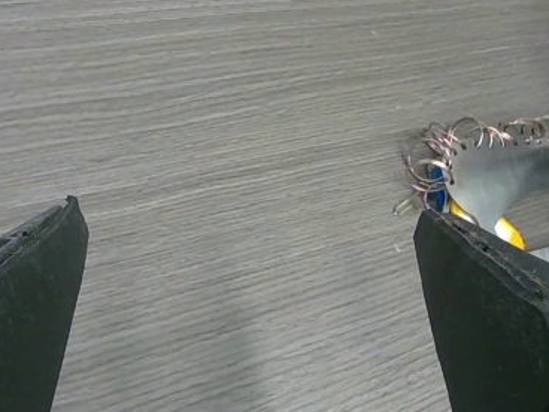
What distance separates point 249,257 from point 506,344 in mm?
170

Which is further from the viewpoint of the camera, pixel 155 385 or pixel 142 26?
pixel 142 26

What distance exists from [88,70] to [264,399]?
16.7 cm

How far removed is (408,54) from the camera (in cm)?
34.8

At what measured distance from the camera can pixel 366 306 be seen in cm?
27.5

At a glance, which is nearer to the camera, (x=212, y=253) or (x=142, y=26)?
(x=212, y=253)

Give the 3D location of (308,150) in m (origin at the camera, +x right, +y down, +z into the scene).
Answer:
(0.017, -0.029, 0.297)

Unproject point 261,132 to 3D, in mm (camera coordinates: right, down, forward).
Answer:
(-6, -37, 292)

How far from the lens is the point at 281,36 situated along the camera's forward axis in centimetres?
32.0

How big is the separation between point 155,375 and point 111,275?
0.043 meters

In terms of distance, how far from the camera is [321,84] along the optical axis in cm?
31.7

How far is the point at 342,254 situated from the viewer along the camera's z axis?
281mm

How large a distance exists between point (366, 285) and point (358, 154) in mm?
70

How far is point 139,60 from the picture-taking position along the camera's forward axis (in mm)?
284

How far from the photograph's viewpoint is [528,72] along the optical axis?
380 mm

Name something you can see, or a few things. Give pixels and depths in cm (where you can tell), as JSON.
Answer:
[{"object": "keyring", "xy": [531, 184]}, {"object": "yellow key", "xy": [507, 232]}, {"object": "blue key", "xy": [439, 196], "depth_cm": 30.2}]

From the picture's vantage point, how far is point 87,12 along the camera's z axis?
0.283 m

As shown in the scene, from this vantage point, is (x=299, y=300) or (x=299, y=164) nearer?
(x=299, y=300)
